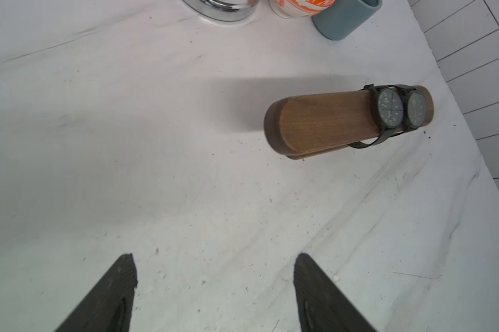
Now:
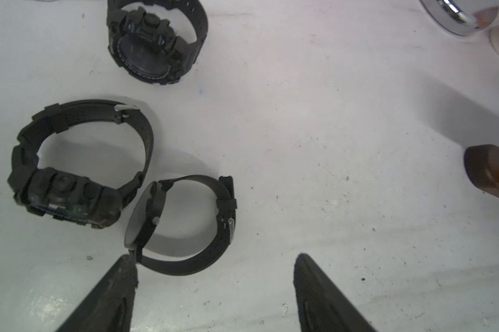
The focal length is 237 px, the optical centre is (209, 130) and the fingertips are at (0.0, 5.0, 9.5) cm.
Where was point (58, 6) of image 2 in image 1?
out of view
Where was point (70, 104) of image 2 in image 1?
out of view
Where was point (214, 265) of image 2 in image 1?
out of view
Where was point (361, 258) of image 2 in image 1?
[197, 323]
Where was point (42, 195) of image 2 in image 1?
out of view
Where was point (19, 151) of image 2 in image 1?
out of view
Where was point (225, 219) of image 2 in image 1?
out of view
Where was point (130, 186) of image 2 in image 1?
out of view
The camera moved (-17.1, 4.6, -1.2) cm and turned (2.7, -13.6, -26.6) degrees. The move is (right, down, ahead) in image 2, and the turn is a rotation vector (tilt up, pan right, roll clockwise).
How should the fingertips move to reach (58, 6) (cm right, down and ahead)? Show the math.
Match in image 1: out of view, so can't triangulate
Depth by eye: about 17.5 cm
Right of the camera: about -11.3 cm
Down from the camera: about -8.6 cm
From the fingertips = (right, down, depth) - fingertips = (-11.3, -8.6, 17.5) - (0.0, 5.0, 9.5) = (-11.3, -13.6, 8.0) cm
Between the fingers? no
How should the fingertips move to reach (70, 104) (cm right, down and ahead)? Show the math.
Match in image 1: out of view, so can't triangulate
Depth by eye: about 15.0 cm
Right of the camera = (x - centre x) * depth / focal length = (70 - 209) * 15.0 / 237 = -8.8 cm
Down from the camera = (y - centre y) * depth / focal length = (104 - 130) * 15.0 / 237 = -1.6 cm
From the fingertips = (right, down, depth) - fingertips = (-8.8, -1.6, 15.0) - (0.0, 5.0, 9.5) = (-8.8, -6.6, 5.5) cm
Between the fingers? no
